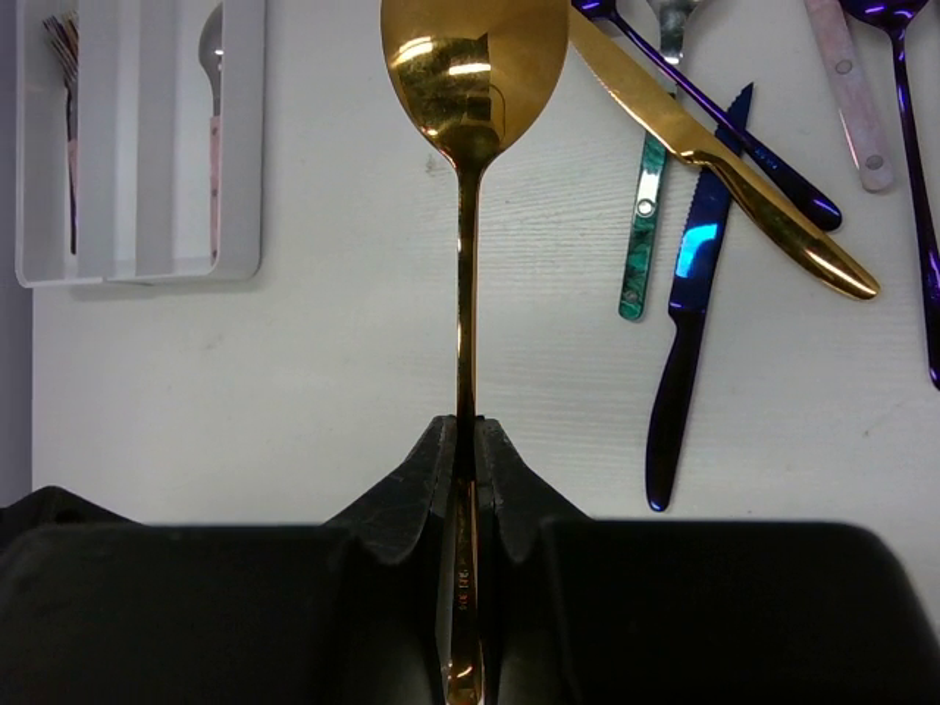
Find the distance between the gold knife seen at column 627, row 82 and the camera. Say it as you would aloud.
twenty-nine centimetres
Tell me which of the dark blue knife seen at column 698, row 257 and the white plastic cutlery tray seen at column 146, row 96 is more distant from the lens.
the white plastic cutlery tray
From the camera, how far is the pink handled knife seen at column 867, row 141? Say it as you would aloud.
twenty-five centimetres
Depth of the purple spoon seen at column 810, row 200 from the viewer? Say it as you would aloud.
twenty-six centimetres
